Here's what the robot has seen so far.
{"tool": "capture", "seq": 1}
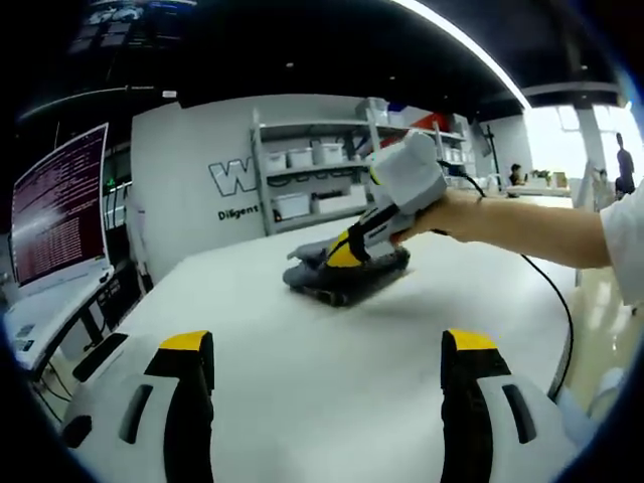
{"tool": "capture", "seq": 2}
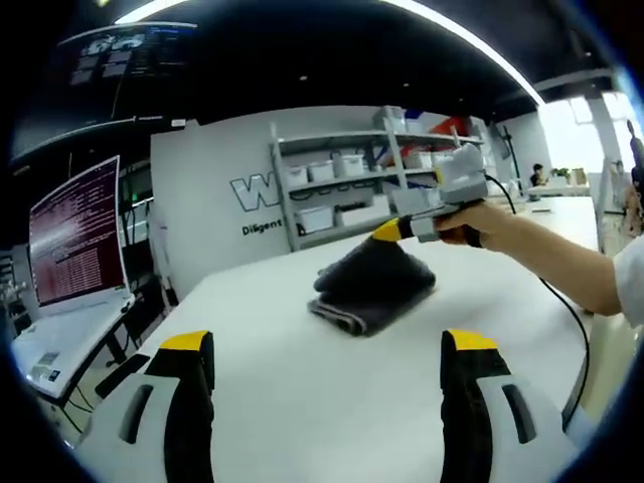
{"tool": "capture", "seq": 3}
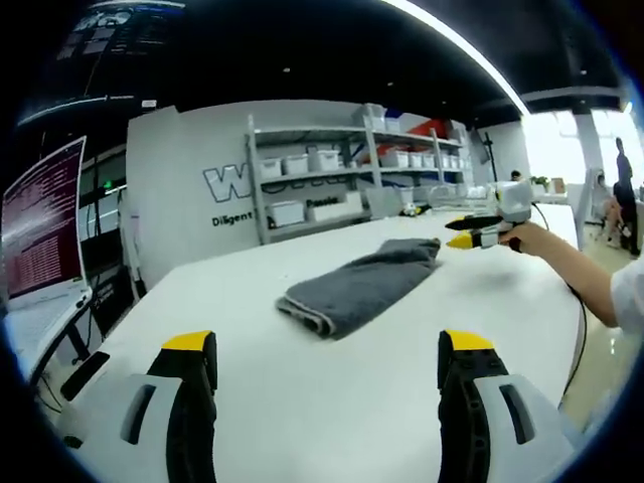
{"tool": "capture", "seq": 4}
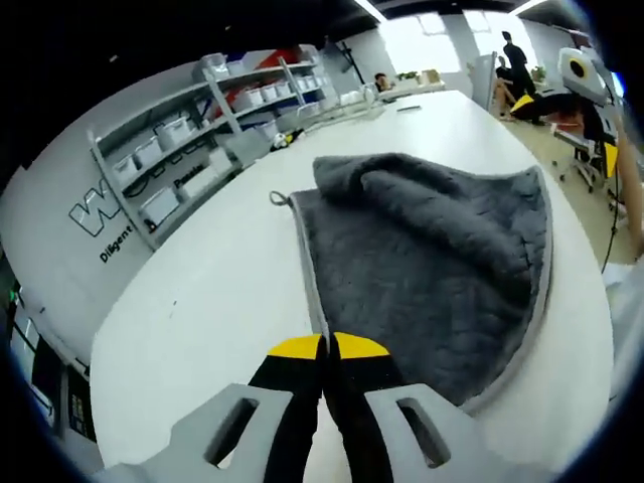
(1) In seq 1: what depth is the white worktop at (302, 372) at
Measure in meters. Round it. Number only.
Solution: 0.18
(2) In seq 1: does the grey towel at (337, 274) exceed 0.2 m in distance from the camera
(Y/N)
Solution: Y.
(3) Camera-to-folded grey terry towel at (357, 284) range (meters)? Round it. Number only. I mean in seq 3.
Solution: 0.38
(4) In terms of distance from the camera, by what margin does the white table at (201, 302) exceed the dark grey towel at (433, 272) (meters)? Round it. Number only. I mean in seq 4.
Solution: 0.13
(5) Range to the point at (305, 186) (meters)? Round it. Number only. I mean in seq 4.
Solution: 0.47
